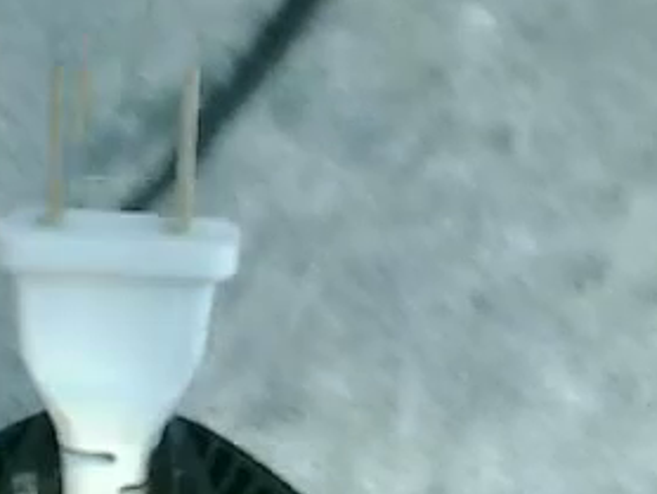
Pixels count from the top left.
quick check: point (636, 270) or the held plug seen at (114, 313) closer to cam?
the held plug seen at (114, 313)
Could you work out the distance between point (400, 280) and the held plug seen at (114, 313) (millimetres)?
110 mm
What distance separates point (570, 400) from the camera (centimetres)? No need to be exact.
22 cm
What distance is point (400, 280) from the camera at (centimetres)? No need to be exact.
21 cm
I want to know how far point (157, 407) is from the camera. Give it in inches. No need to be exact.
4 in
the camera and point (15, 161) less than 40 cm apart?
yes
